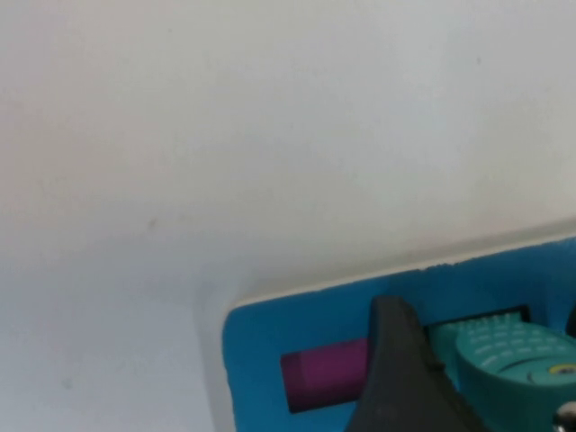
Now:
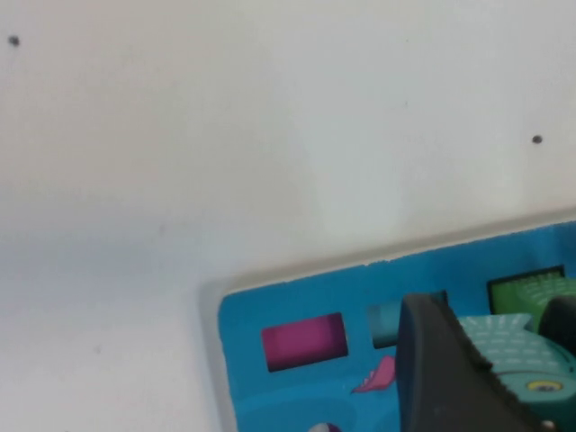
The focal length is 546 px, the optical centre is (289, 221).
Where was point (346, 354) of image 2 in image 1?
hidden
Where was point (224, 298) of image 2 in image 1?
[231, 312]
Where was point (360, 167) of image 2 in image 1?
[414, 139]
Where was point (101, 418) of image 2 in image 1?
out of view
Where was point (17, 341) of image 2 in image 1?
out of view
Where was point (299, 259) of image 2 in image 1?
[331, 261]
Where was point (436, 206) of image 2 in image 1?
[516, 192]
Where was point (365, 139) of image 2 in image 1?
[422, 102]
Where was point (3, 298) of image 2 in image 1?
out of view
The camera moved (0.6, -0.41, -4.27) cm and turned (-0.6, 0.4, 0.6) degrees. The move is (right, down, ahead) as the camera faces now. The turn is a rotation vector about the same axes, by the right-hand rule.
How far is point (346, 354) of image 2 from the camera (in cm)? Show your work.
Match in image 1: hidden, so can't triangulate
Depth by eye ≈ 17.2 cm
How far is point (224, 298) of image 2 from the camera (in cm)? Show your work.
Match in image 1: (231, 312)
Lens distortion: small
With the camera's turn undone = (231, 312) rotated by (0.6, -0.4, -0.6) degrees = (228, 307)
Disparity in y = 307 - 298 = 9 px, too small to triangulate
Depth by eye ≈ 16.7 cm
